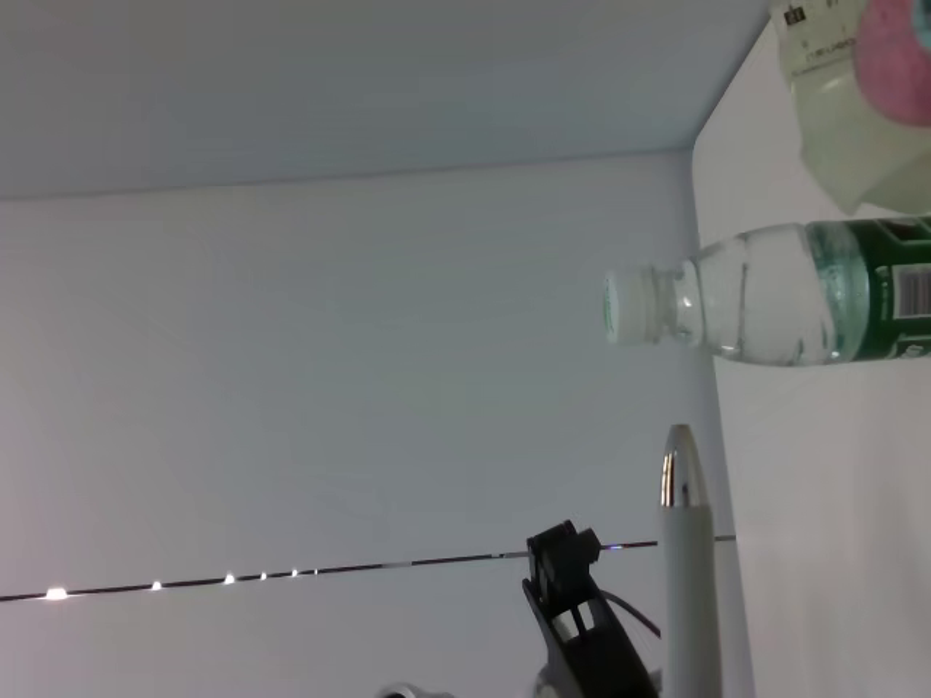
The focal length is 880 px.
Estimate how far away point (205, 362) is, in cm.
84.8
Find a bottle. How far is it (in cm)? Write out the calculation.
Location: (812, 294)
Edges: (765, 228), (772, 363)
Apparent size = sqrt((772 - 765)^2 + (363 - 228)^2) = 135 px
Actual size ≈ 5.5 cm
Depth = focal length * actual size / apparent size = 880 * 5.5 / 135 = 35.9 cm
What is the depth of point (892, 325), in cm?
34.7
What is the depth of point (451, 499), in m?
0.830
